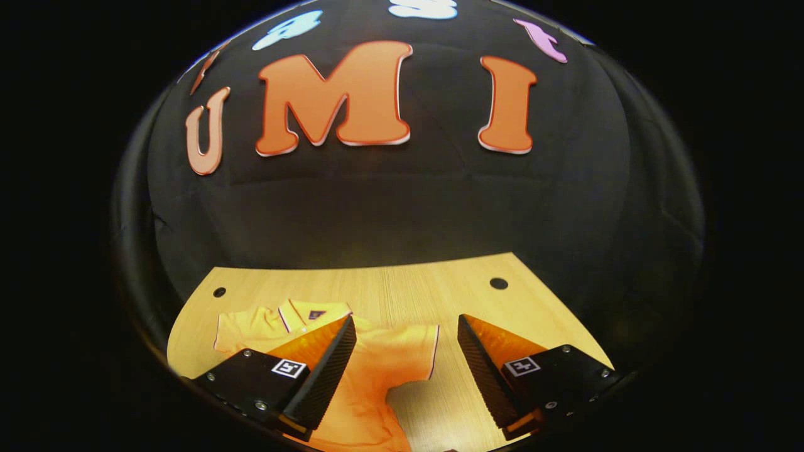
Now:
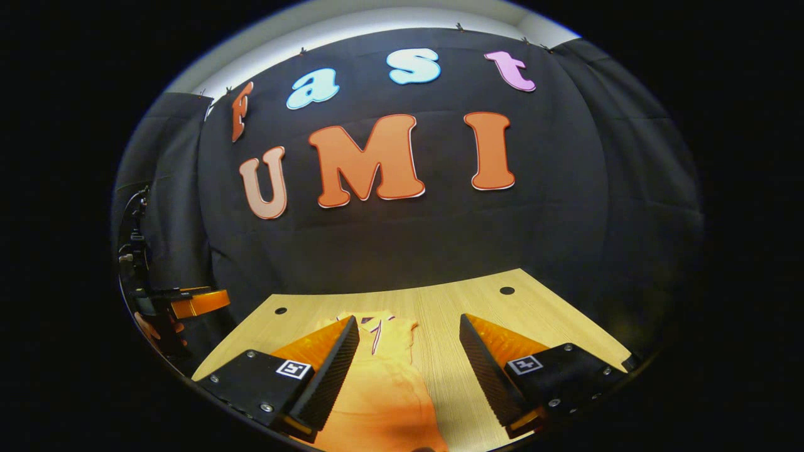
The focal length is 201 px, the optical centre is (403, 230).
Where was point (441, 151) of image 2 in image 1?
[443, 89]
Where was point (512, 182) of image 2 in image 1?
[528, 148]
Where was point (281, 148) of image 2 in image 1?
[227, 89]
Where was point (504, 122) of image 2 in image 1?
[530, 77]
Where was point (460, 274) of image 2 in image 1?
[440, 254]
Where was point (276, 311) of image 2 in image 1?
[215, 293]
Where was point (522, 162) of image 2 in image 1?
[543, 129]
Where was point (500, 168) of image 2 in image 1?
[518, 127]
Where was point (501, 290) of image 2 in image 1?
[491, 281]
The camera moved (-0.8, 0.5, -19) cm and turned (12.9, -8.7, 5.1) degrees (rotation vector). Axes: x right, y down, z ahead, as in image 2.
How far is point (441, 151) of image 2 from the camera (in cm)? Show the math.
Same point in image 1: (443, 89)
Lens distortion: too large to triangulate
Depth ≈ 56.2 cm
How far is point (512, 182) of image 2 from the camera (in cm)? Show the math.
Same point in image 1: (528, 148)
Lens distortion: too large to triangulate
Depth ≈ 58.5 cm
